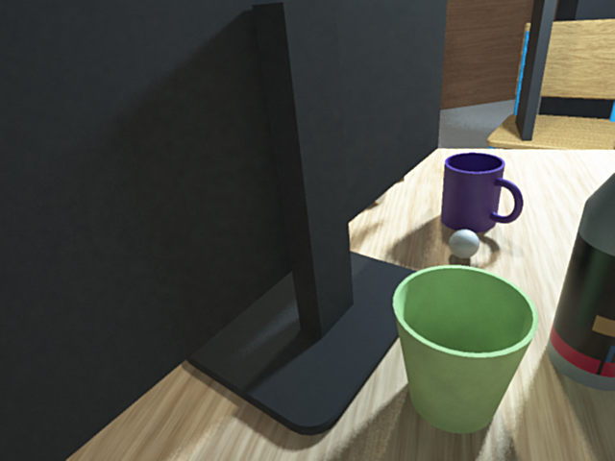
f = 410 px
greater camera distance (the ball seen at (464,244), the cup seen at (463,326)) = The ball.
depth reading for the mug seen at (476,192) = 0.490 m.
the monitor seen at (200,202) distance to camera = 0.259 m.
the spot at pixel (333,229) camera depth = 0.346 m.
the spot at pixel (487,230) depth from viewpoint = 0.519 m.
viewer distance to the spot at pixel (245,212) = 0.294 m.
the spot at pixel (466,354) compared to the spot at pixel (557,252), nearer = The spot at pixel (466,354).
